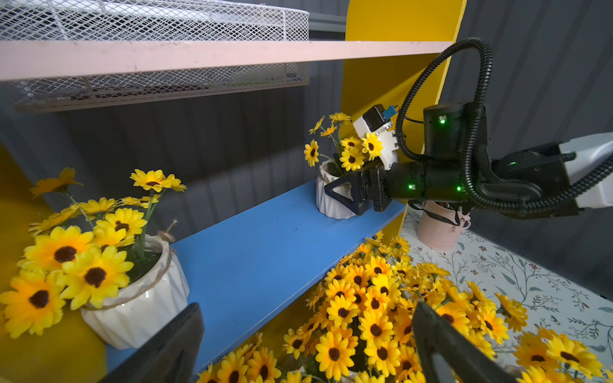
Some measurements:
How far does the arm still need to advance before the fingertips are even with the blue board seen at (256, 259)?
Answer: Approximately 189 mm.
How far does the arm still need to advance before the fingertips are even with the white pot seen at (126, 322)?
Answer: Approximately 73 mm.
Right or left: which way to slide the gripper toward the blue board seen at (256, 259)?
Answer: Left.
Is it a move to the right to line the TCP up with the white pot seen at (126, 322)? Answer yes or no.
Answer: No.
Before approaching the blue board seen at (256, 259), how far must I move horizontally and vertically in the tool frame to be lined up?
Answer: 77 mm to the left, 150 mm down.
